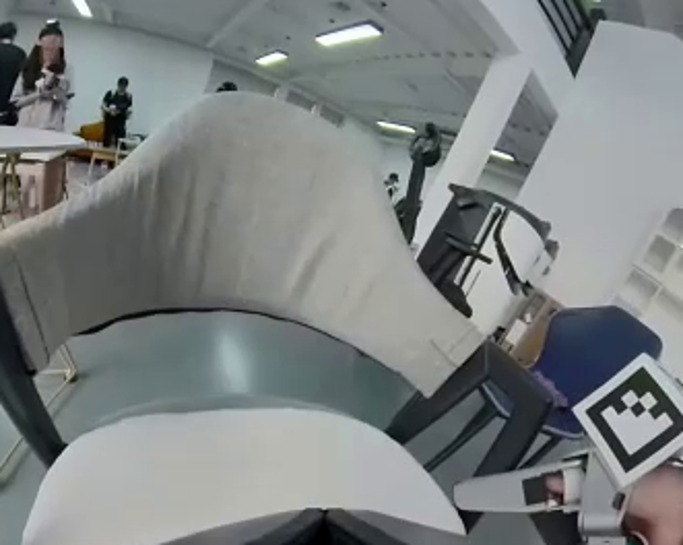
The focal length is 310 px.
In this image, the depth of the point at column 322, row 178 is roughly 41.6 cm.
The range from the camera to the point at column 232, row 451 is 27.3 cm.
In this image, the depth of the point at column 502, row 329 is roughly 230.3 cm.
